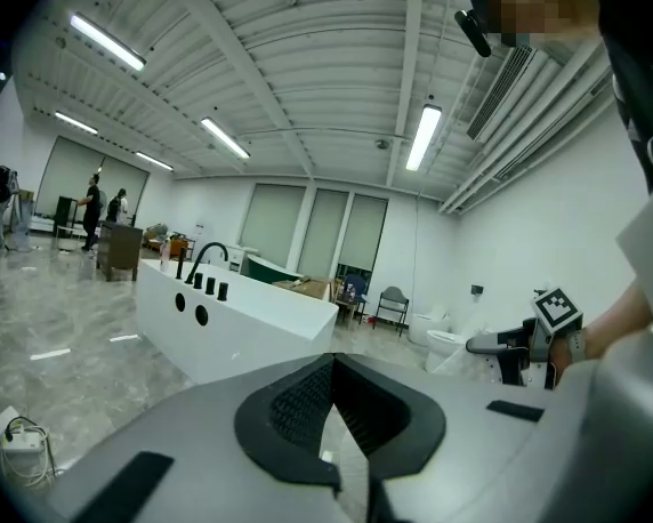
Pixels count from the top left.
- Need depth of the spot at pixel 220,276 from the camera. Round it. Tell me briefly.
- I'd estimate 1.3 metres.
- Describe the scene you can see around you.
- You are in a large white room with a shiny, marble-look floor, long ceiling lights and tall windows covered by blinds. A white tub with a black faucet stands in the middle, with a toilet and chairs further back on the right and people standing on the far left. A gripper fills the foreground, and a person's arm is beside another device carrying a black-and-white square marker on the right.
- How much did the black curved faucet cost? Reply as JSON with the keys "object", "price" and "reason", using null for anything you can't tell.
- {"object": "black curved faucet", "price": null, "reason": "The price can't be told from the photo."}
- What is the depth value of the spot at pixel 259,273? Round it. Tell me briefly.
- I'd say 3.3 metres.
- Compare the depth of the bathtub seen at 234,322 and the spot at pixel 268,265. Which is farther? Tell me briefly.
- It would be the spot at pixel 268,265.
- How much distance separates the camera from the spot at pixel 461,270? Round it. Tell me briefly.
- Its depth is about 2.7 metres.
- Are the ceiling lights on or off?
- They are on.
